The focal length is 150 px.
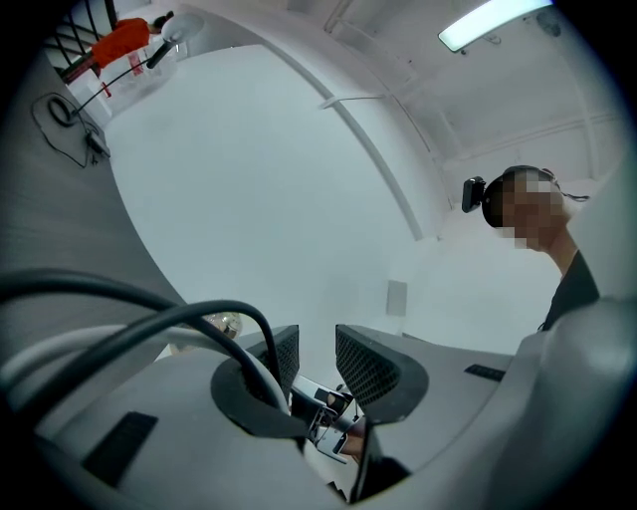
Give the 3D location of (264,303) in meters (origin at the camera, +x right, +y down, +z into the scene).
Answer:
(-0.232, 0.222, 0.613)

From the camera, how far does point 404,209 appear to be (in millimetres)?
1041

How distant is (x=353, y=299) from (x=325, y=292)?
0.613 ft

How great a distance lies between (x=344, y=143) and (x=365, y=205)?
441 mm

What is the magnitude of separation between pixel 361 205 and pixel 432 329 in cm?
82.2

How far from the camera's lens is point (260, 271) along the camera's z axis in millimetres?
615

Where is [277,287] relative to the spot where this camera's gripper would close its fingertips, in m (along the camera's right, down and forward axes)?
(-0.187, 0.102, 0.532)

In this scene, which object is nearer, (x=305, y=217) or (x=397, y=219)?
(x=305, y=217)

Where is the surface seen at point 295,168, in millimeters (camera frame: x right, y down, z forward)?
(-116, -425, 707)

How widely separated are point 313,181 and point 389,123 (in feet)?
3.50

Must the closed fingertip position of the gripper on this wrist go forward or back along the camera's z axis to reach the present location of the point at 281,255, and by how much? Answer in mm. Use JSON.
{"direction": "forward", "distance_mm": 548}

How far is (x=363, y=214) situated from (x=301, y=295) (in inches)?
23.22

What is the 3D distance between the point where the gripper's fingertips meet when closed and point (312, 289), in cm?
61.4

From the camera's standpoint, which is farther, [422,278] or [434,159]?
[434,159]

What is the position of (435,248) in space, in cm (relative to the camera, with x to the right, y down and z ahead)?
(89.2, -2.7, 97.4)

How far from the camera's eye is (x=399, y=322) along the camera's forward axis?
31.16 inches

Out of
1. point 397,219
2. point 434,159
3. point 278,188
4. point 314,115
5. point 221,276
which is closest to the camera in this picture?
point 221,276

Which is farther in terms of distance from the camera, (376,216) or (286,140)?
(376,216)

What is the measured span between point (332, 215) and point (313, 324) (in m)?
0.56

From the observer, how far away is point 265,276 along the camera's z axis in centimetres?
62.2

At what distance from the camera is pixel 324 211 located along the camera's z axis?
76.4 cm

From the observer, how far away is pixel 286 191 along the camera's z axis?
682 millimetres

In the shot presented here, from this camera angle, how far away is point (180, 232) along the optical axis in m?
0.48

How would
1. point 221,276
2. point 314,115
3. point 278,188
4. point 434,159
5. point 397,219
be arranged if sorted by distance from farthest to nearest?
1. point 434,159
2. point 397,219
3. point 314,115
4. point 278,188
5. point 221,276

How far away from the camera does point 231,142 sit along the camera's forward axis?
0.57 meters

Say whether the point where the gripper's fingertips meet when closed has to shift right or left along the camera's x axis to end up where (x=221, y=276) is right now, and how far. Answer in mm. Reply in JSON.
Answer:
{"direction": "left", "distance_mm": 398}

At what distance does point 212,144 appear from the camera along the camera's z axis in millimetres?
534
